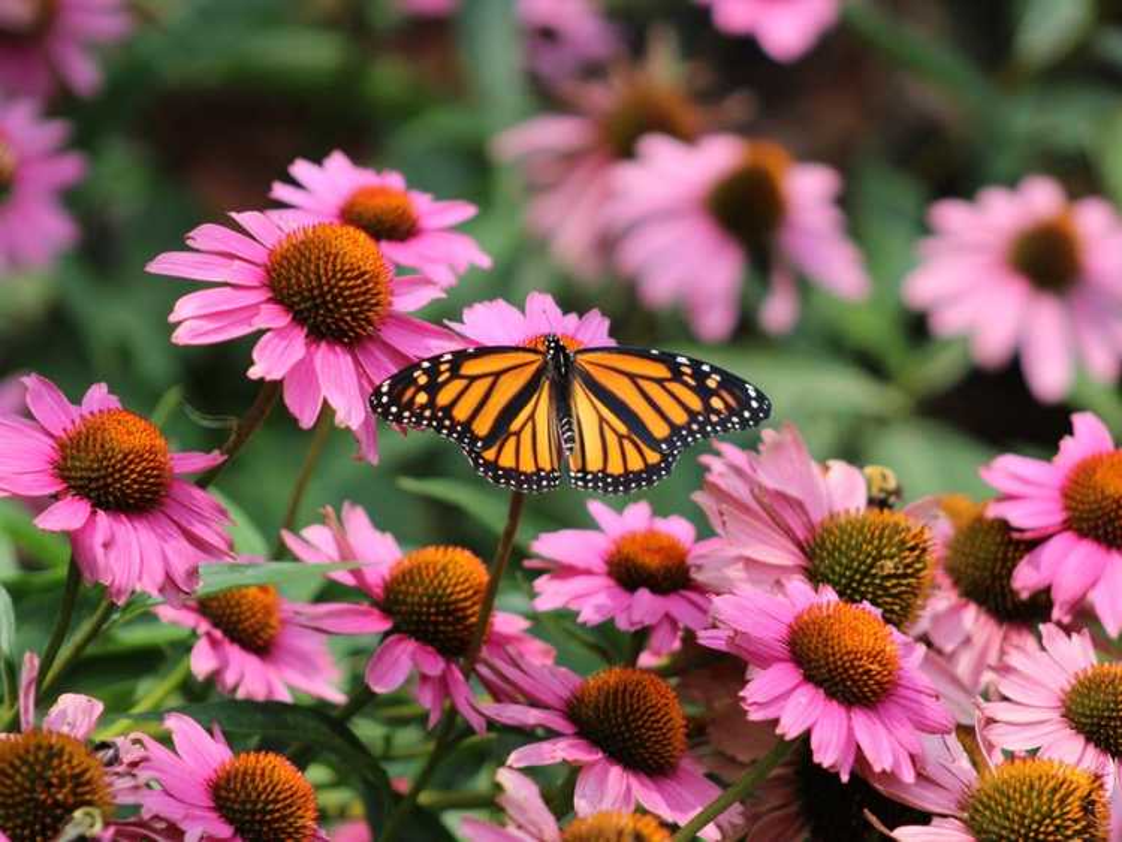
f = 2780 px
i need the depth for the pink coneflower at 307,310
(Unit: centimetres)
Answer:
64
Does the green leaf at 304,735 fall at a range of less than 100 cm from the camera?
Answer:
yes
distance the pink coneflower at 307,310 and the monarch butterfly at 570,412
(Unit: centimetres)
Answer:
8
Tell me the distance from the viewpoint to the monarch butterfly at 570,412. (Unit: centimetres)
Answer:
69
